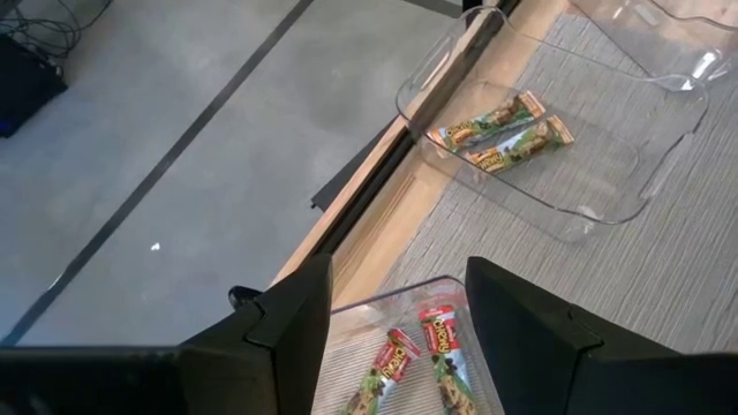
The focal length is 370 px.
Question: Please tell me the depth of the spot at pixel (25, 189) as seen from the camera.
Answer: About 192.4 centimeters

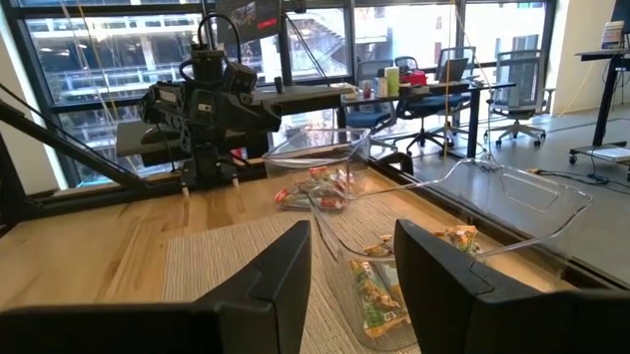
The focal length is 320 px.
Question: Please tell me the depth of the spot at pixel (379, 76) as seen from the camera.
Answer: About 262.9 centimeters

